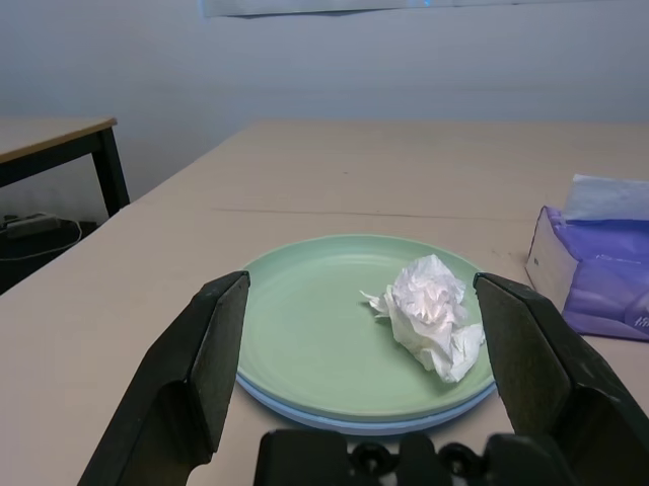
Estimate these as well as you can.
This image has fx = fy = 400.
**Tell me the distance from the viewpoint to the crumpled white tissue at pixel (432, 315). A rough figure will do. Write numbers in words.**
twenty-one centimetres

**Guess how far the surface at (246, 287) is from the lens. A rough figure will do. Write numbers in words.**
twelve centimetres

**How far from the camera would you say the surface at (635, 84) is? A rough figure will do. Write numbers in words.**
one hundred twenty-two centimetres

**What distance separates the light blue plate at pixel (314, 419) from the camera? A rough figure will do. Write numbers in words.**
nineteen centimetres

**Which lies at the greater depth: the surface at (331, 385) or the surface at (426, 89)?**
the surface at (426, 89)

